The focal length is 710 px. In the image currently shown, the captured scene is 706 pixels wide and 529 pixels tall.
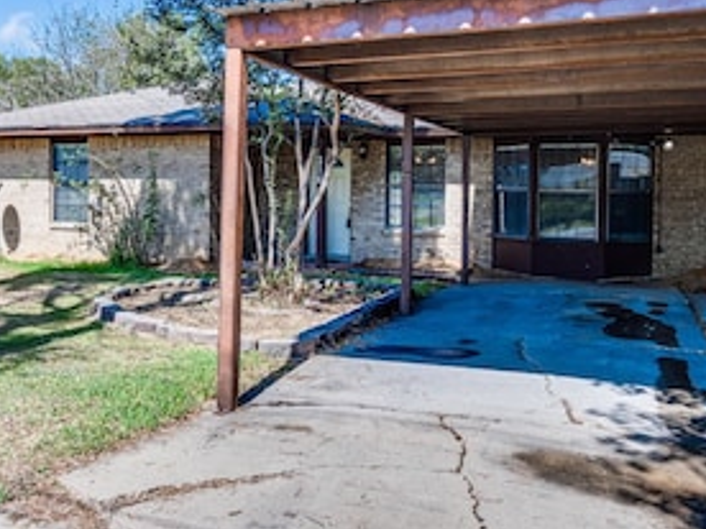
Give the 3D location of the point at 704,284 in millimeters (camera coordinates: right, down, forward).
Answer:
(5617, 279, 11544)

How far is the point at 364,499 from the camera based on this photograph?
367 centimetres

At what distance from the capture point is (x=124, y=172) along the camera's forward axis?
13311 mm

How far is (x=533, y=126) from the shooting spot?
10574mm

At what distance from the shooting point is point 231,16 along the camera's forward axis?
4762mm

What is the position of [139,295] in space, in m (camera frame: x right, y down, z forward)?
(-2.81, 0.37, 9.32)

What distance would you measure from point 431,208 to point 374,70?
6803mm

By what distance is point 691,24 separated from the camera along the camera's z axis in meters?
4.51

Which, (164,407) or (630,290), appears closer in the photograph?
(164,407)

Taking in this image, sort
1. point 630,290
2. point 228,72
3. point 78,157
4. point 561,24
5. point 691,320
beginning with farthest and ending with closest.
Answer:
point 78,157 → point 630,290 → point 691,320 → point 228,72 → point 561,24

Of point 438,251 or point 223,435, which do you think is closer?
point 223,435

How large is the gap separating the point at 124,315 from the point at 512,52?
4.83 m

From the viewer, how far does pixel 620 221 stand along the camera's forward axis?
39.1 ft

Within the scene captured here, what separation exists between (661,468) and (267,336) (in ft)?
12.4

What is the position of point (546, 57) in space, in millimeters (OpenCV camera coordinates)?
(1536, -1667, 5559)

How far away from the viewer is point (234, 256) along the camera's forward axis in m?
5.04

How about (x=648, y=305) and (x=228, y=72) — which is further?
(x=648, y=305)

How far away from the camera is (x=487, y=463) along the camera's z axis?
4.17 meters

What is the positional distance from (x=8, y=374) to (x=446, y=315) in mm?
5043

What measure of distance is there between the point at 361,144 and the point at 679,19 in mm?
8846

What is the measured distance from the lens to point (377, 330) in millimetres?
7954

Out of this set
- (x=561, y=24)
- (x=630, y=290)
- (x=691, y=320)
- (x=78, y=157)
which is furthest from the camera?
(x=78, y=157)

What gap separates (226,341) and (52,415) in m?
1.19
